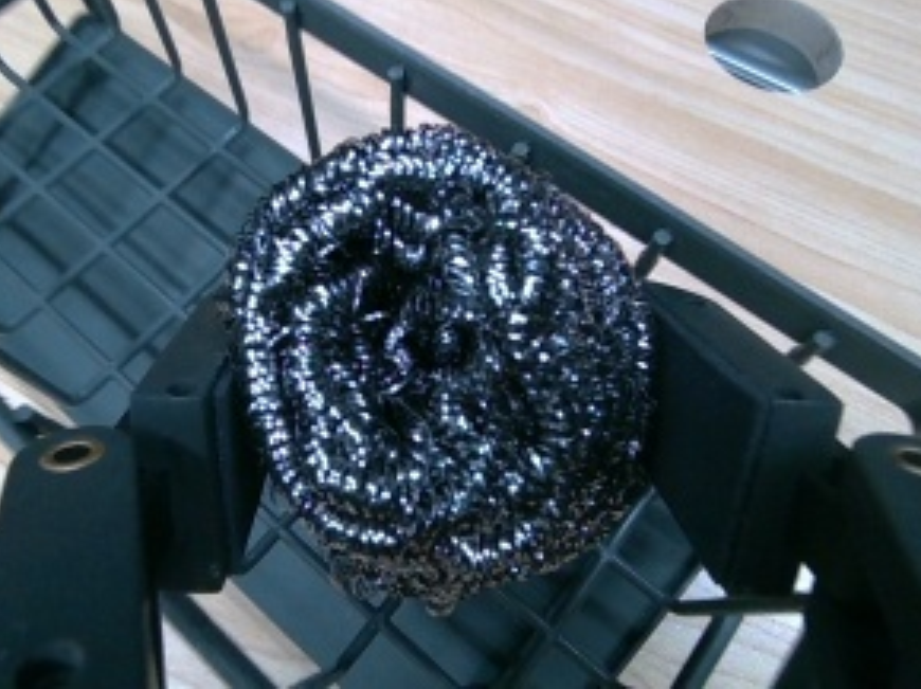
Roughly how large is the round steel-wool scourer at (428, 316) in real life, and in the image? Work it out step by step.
Physical size: about 5.5 cm
Opposite edges: (359, 141), (531, 572)
Apparent size = sqrt((531 - 359)^2 + (572 - 141)^2) = 464 px
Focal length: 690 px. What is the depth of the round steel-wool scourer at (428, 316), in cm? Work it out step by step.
Distance = focal length * physical size / apparent size = 690 * 5.5 / 464 = 8.2 cm
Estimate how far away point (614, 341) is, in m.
0.082
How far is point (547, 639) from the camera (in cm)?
16.1
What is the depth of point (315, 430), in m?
0.077
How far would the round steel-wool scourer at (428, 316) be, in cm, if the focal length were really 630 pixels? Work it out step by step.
Distance = focal length * physical size / apparent size = 630 * 5.5 / 464 = 7.5 cm
